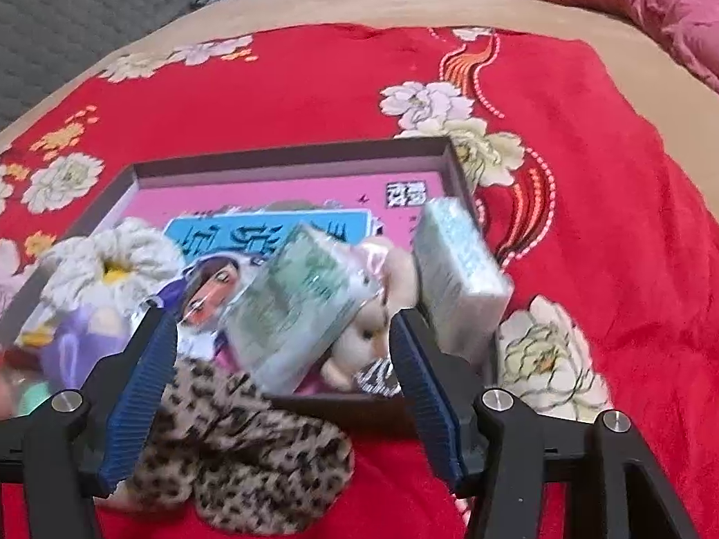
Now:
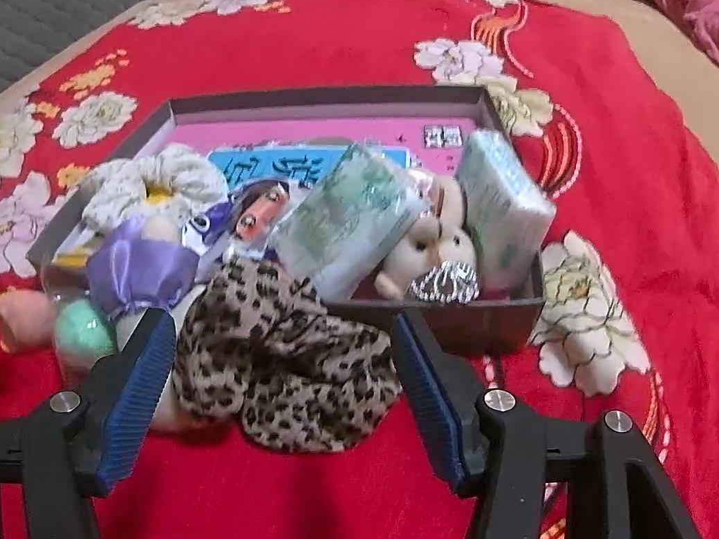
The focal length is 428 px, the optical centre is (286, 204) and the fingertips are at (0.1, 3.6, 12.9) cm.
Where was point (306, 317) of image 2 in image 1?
[246, 413]
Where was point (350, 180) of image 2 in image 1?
[294, 265]
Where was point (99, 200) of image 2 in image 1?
[55, 282]
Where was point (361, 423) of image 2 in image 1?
[311, 510]
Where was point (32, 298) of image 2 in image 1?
out of view
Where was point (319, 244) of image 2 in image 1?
[264, 331]
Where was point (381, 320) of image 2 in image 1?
[327, 411]
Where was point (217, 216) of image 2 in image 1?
[171, 295]
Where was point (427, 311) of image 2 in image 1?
[372, 403]
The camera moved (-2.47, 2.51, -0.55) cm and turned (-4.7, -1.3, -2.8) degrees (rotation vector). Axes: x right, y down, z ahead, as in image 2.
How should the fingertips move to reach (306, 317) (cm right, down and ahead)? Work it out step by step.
In image 1: (246, 413)
Lens distortion: too large to triangulate
Estimated depth ≈ 17.1 cm
Right of the camera = (x - centre x) · depth / focal length = (306 - 286) · 17.1 / 428 = 0.8 cm
Down from the camera = (y - centre y) · depth / focal length = (317 - 204) · 17.1 / 428 = 4.5 cm
From the fingertips = (right, down, depth) - fingertips = (0.8, 4.5, 17.1) - (0.1, 3.6, 12.9) = (0.7, 0.9, 4.2) cm
Between the fingers? no
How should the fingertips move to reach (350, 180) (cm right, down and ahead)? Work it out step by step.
In image 1: (294, 265)
Lens distortion: small
Corrected for the turn = (294, 265) rotated by (4.7, 1.3, 2.8) degrees = (302, 230)
Disparity in y = 230 - 180 = 50 px
Pixels from centre = 230 - 204 = 26 px
Depth = (focal length · move down - pixels from centre · move ahead) / disparity = (428 · 2.51 - 26 · (-0.55)) / 50 = (1074.28 - (-14.3)) / 50 = 1088.58 / 50 = 21.8 cm
Right of the camera = (x - centre x) · depth / focal length = (350 - 286) · 21.8 / 428 = 3.3 cm
Down from the camera = (y - centre y) · depth / focal length = (180 - 204) · 21.8 / 428 = -1.2 cm
From the fingertips = (right, down, depth) - fingertips = (3.3, -1.2, 21.8) - (0.1, 3.6, 12.9) = (3.2, -4.8, 8.9) cm
Between the fingers? no
